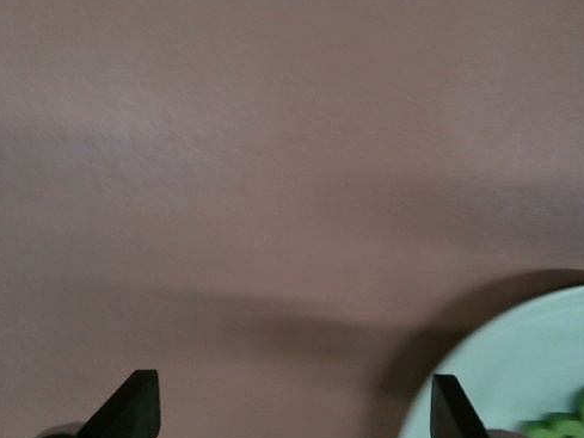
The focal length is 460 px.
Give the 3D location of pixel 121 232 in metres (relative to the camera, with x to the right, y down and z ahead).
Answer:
(-0.084, 0.007, 0.236)

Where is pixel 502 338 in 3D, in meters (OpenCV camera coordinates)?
(0.100, 0.057, 0.213)

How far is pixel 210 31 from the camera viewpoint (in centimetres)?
22.2

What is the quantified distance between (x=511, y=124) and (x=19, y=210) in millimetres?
245

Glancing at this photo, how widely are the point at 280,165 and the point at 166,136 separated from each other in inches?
2.24

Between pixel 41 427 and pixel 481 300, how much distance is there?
0.237 meters

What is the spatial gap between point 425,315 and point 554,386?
72mm

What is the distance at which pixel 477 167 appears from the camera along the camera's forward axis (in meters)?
0.215

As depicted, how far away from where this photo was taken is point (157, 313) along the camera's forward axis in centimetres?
23.8

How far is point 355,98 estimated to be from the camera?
0.218 metres

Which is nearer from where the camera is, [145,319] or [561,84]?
[561,84]

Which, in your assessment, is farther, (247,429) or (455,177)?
(247,429)

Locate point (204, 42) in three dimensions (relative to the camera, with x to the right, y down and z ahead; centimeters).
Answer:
(-4.1, -8.4, 22.2)

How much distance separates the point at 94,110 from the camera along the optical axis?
0.759 feet

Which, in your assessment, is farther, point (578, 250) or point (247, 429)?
point (247, 429)

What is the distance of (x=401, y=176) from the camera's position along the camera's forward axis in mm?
219

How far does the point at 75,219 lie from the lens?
238 millimetres

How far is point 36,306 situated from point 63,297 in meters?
0.015

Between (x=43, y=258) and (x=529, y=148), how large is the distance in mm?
245

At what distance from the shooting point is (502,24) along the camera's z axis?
20.7 cm

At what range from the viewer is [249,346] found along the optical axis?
0.235 meters
